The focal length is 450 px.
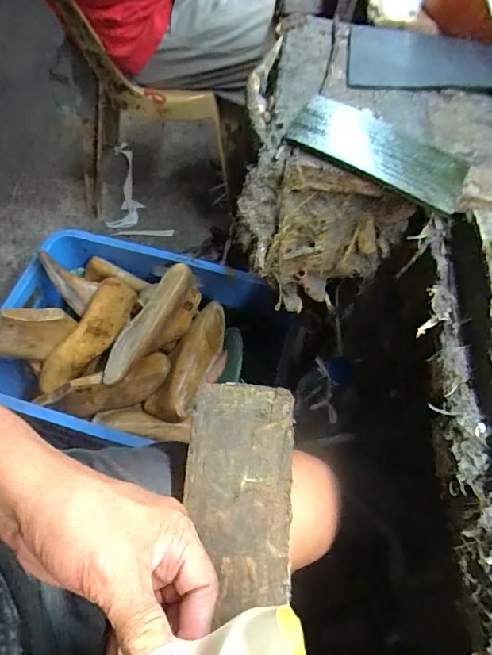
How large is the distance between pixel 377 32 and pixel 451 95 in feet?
0.369

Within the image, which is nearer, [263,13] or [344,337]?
[344,337]

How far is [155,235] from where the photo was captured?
3.944 feet

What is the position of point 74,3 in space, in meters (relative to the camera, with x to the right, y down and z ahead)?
(-0.280, -0.528, 0.727)

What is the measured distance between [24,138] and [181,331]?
975 mm

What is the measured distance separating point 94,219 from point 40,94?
504 millimetres

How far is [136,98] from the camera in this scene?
2.854ft

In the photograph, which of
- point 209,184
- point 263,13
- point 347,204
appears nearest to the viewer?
point 347,204

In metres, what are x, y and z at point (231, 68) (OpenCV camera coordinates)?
(-0.026, -0.464, 0.799)

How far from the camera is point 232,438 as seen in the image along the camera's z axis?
1.271 ft

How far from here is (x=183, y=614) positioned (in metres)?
0.257

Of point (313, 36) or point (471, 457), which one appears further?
point (313, 36)

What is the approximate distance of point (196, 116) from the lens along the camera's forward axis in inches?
35.81

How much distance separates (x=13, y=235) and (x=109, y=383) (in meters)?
0.709

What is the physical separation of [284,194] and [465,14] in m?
0.310

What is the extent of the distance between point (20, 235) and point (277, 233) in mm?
1020

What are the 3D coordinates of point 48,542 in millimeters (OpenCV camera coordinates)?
(-103, 111, 231)

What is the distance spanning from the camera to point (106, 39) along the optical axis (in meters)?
0.760

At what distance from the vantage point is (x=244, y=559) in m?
0.346

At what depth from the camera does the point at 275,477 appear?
1.225ft

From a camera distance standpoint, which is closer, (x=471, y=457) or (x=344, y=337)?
(x=471, y=457)

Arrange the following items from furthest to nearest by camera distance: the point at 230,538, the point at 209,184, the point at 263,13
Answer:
the point at 209,184 > the point at 263,13 > the point at 230,538

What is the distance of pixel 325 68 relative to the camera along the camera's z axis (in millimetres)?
428
